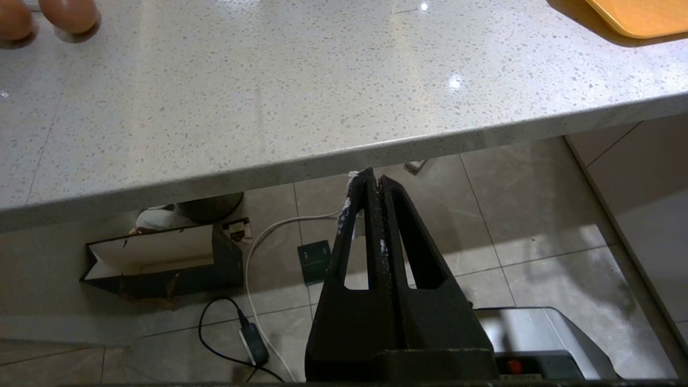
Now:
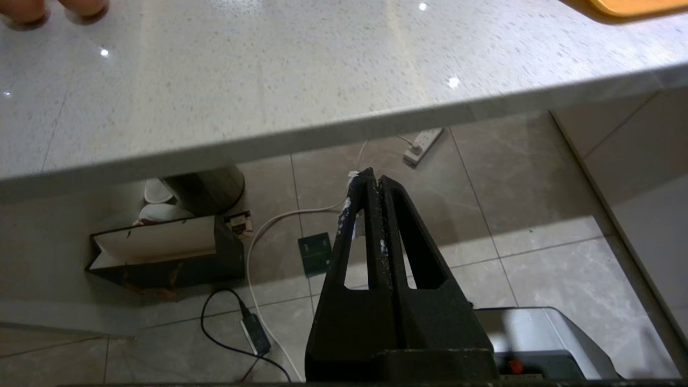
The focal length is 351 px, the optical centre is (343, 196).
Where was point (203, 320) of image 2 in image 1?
[201, 329]
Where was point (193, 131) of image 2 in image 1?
[188, 161]
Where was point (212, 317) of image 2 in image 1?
[210, 326]
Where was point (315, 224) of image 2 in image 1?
[315, 231]
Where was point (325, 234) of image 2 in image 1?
[325, 242]
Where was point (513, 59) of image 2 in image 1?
[525, 84]
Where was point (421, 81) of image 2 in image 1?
[429, 108]
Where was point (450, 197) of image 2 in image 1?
[452, 204]
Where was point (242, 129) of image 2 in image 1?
[240, 160]
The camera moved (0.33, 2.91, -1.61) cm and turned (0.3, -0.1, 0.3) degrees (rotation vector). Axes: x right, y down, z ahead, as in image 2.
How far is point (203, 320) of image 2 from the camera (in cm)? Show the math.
In image 1: (201, 329)
Lens distortion: small
Corrected for the turn = (201, 329) rotated by (-0.3, 0.1, -0.3) degrees = (202, 332)
Parallax in y = 332 - 320 = 12 px
Pixels from centre = 332 - 196 = 136 px
Depth = (focal length · move down - pixels from centre · move ahead) / parallax = (351 · 2.91 - 136 · (-1.61)) / 12 = (1021.41 - (-218.96)) / 12 = 1240.37 / 12 = 103.4 cm
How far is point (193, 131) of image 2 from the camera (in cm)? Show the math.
In image 1: (188, 161)
Lens distortion: small
Corrected for the turn = (188, 161) rotated by (-0.3, 0.1, -0.3) degrees = (189, 164)
Parallax in y = 164 - 131 = 33 px
Pixels from centre = 164 - 196 = -32 px
Depth = (focal length · move down - pixels from centre · move ahead) / parallax = (351 · 2.91 - (-32) · (-1.61)) / 33 = (1021.41 - 51.52) / 33 = 969.89 / 33 = 29.4 cm
